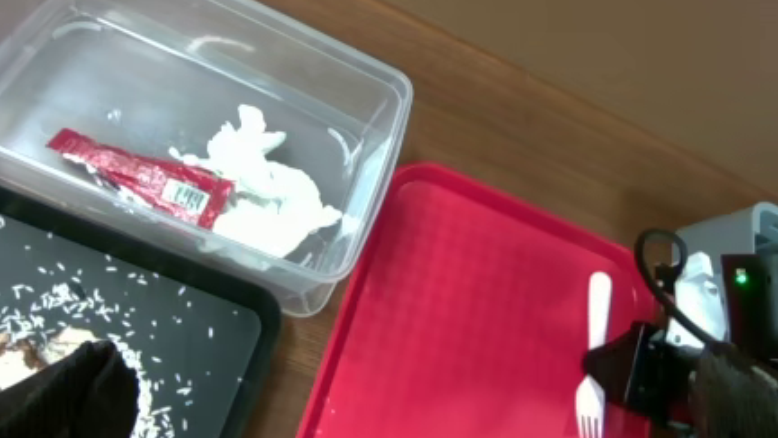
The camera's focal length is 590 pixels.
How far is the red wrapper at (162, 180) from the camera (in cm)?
44.6
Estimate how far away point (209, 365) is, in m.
0.432
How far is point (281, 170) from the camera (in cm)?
49.1
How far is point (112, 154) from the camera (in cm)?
43.9
